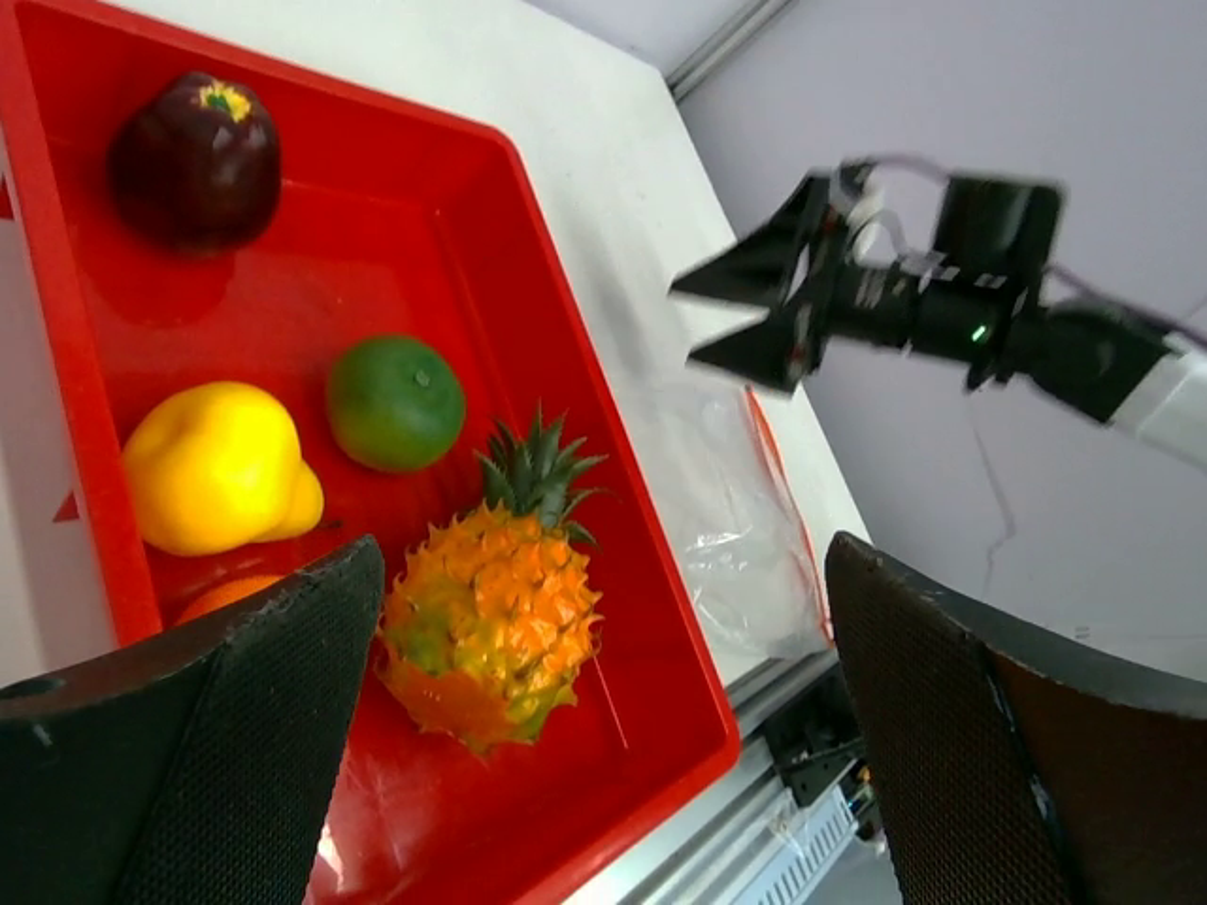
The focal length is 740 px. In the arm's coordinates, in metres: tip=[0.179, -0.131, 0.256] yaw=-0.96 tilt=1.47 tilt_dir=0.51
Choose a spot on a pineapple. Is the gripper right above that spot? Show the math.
Pineapple: pixel (487, 640)
Going straight down, the gripper lands at: (206, 716)
Gap right in the image ≈ 0.079 m
Gap up in the image ≈ 0.029 m
Image right, in the arm's axes = (cos(yaw), sin(yaw)) = (cos(-0.96), sin(-0.96)) = (0.574, -0.819)
Image up, in the arm's axes = (-sin(yaw), cos(yaw)) = (0.819, 0.574)
Move = gap right × image right + gap up × image up = 0.079 × (0.574, -0.819) + 0.029 × (0.819, 0.574) = (0.069, -0.048) m
Goal = tip + move = (0.179, -0.131) + (0.069, -0.048) = (0.248, -0.179) m
Length of the move = √(0.069² + (-0.048)²) = 0.084 m
Lined up (within 0.02 m)? 0.084 ≥ 0.02, so no
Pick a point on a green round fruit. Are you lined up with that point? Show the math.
Green round fruit: pixel (396, 396)
Going straight down, the gripper lands at: (206, 716)
Gap right in the image ≈ 0.038 m
Gap up in the image ≈ 0.155 m
Image right, in the arm's axes = (cos(yaw), sin(yaw)) = (cos(-0.96), sin(-0.96)) = (0.574, -0.819)
Image up, in the arm's axes = (-sin(yaw), cos(yaw)) = (0.819, 0.574)
Move = gap right × image right + gap up × image up = 0.038 × (0.574, -0.819) + 0.155 × (0.819, 0.574) = (0.149, 0.058) m
Goal = tip + move = (0.179, -0.131) + (0.149, 0.058) = (0.328, -0.073) m
Length of the move = √(0.149² + 0.058²) = 0.160 m
Lined up (within 0.02 m)? 0.160 ≥ 0.02, so no
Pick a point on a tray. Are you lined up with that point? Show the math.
Tray: pixel (408, 227)
Going straight down, the gripper lands at: (206, 716)
Gap right in the image ≈ 0.049 m
Gap up in the image ≈ 0.331 m
Image right, in the arm's axes = (cos(yaw), sin(yaw)) = (cos(-0.96), sin(-0.96)) = (0.574, -0.819)
Image up, in the arm's axes = (-sin(yaw), cos(yaw)) = (0.819, 0.574)
Move = gap right × image right + gap up × image up = 0.049 × (0.574, -0.819) + 0.331 × (0.819, 0.574) = (0.299, 0.150) m
Goal = tip + move = (0.179, -0.131) + (0.299, 0.150) = (0.478, 0.019) m
Length of the move = √(0.299² + 0.150²) = 0.335 m
Lined up (within 0.02 m)? 0.335 ≥ 0.02, so no
